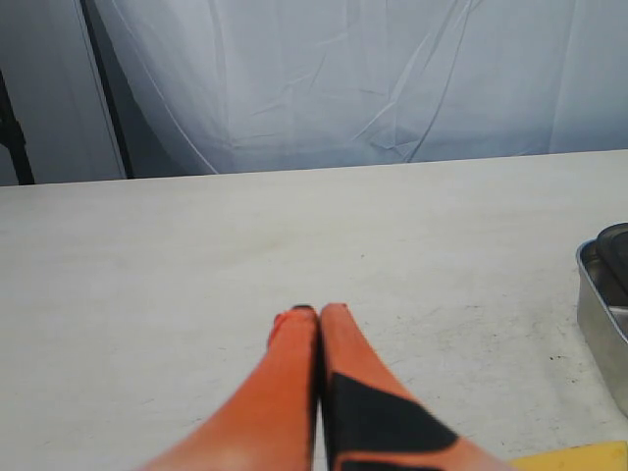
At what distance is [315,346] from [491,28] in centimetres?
69.7

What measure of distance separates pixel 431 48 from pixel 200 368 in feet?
1.771

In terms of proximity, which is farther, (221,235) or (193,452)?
(221,235)

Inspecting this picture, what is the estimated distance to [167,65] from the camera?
706 millimetres

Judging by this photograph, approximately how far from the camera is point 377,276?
0.469m

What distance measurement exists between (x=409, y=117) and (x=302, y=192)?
8.94 inches

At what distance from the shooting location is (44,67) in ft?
2.426

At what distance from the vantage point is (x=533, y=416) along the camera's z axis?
0.326 meters

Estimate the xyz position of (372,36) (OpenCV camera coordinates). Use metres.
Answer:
(0.084, -0.249, 0.682)

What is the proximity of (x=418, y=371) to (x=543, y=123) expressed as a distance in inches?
21.31

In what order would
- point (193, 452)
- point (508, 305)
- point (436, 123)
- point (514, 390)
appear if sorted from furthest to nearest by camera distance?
1. point (436, 123)
2. point (508, 305)
3. point (514, 390)
4. point (193, 452)

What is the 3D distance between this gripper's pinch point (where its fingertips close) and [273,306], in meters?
0.324

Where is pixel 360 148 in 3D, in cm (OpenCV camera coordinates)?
(7.6, -10.3, 76.2)

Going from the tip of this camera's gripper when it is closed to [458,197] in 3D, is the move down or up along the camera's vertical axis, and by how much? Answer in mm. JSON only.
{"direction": "up", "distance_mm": 52}

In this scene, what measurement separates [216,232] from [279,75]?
0.270 metres

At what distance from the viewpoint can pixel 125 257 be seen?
1.708ft

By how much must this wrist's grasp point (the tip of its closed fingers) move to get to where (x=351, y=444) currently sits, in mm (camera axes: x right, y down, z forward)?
(3, -2, -57)

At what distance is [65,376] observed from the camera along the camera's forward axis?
37.8cm

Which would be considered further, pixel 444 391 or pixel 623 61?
pixel 623 61

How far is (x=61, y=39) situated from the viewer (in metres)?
0.723

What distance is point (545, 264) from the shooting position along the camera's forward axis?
1.553 feet

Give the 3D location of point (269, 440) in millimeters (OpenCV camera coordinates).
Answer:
(-6, 30, 65)

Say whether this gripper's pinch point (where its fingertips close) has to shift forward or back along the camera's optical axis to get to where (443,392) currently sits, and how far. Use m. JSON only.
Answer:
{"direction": "forward", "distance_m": 0.227}

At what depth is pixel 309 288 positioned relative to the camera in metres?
0.457

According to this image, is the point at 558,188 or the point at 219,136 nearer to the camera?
the point at 558,188

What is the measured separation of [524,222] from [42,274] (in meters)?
0.520

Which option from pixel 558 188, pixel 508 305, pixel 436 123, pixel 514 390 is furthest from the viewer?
pixel 436 123
